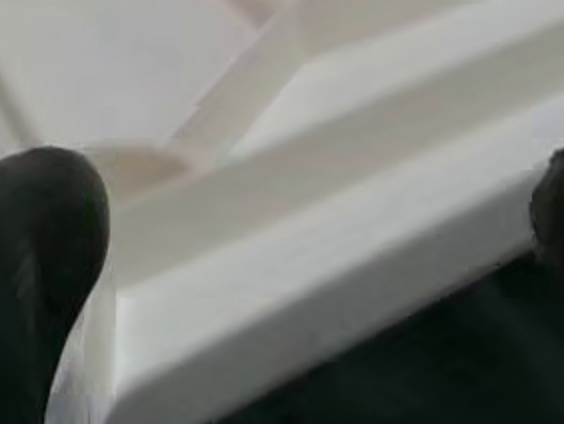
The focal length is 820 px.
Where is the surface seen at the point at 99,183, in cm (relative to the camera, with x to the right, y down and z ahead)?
(-2.3, -0.4, 10.2)

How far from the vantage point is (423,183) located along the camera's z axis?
0.199 m

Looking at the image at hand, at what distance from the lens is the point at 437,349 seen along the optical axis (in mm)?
211

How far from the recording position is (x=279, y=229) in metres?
0.193

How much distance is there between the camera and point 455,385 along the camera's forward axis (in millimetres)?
205

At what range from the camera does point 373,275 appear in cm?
19.2

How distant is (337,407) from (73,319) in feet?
0.394

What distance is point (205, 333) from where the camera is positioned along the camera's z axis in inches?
6.87

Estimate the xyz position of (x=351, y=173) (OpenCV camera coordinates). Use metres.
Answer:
(0.017, -0.010, 0.202)

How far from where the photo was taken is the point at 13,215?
0.261 feet

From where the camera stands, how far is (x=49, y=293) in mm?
83

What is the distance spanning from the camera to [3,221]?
77 millimetres

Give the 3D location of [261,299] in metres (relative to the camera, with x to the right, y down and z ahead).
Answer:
(-0.005, 0.019, 0.180)
